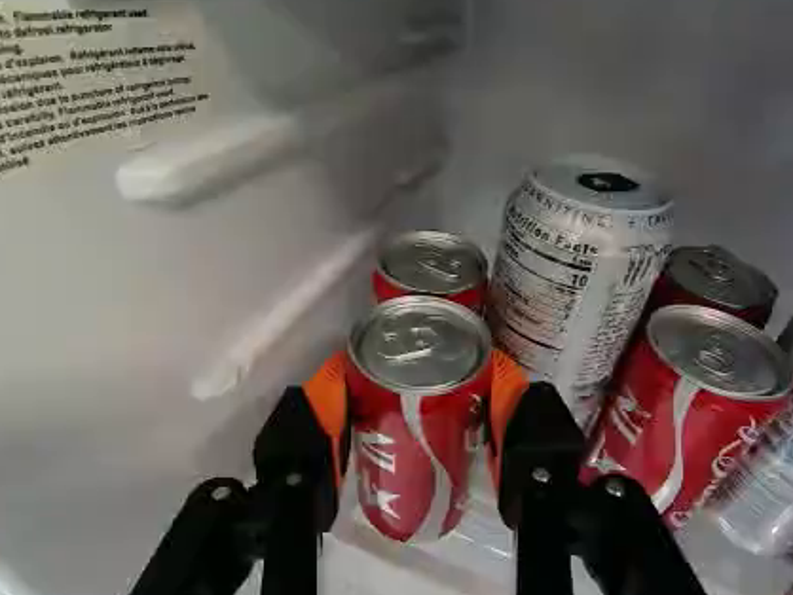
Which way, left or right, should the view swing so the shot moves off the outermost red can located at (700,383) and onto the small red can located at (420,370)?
Left.
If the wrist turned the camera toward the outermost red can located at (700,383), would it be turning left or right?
Right.
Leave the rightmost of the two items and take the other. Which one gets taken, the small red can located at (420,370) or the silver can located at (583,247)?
The small red can.
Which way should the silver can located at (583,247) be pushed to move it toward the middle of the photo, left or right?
Left.
